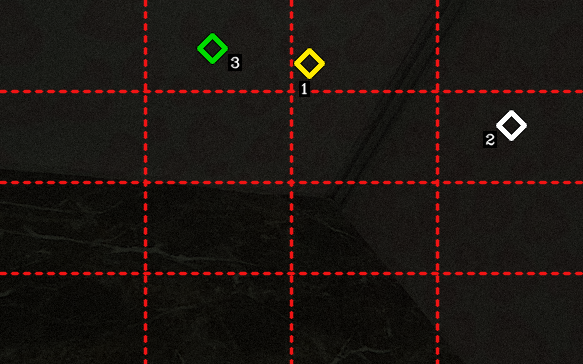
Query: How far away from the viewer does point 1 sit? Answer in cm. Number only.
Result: 72.8
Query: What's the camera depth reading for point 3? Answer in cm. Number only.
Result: 63.3
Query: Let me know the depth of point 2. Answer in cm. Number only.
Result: 71.9
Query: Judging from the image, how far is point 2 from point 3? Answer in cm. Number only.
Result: 42.4
